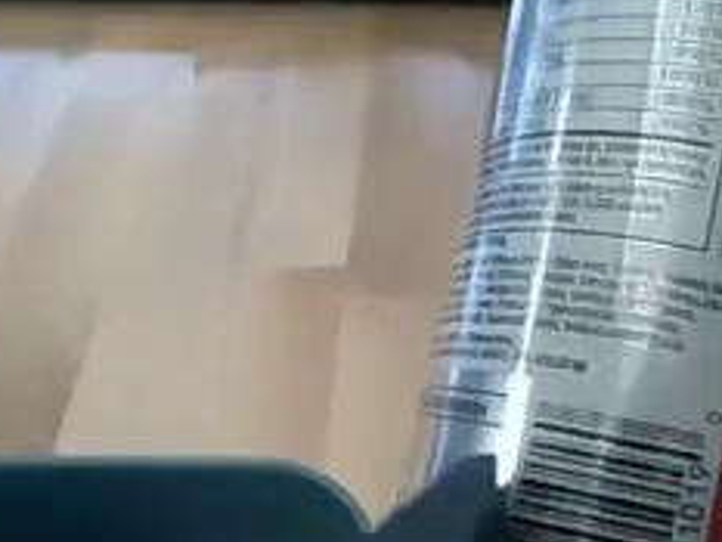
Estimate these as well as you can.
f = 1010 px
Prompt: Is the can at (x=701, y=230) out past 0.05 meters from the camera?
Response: Yes

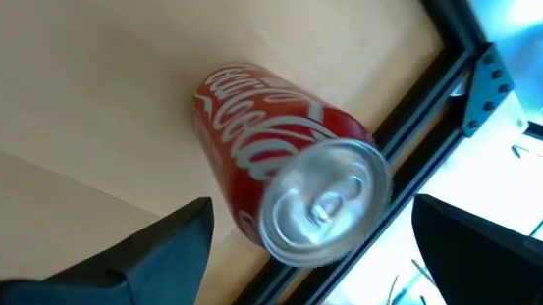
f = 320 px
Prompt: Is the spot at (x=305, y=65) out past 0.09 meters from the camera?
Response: Yes

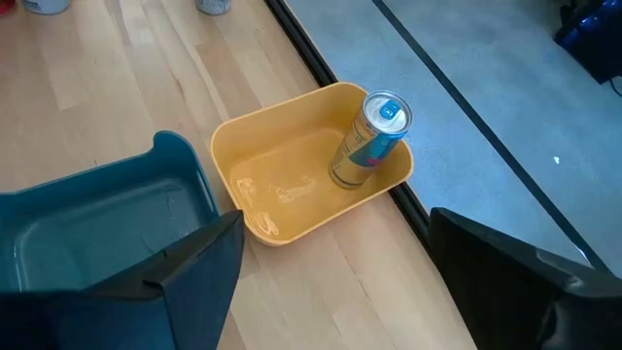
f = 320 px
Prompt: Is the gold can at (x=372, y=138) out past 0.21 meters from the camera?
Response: Yes

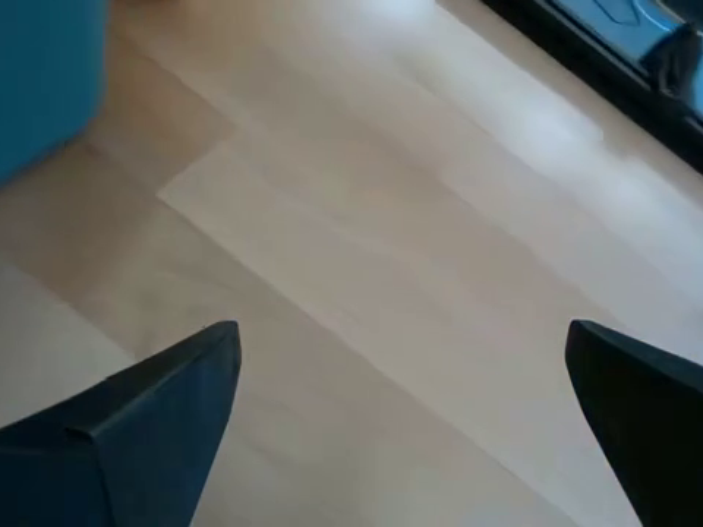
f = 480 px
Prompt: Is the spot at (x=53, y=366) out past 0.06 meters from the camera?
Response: Yes

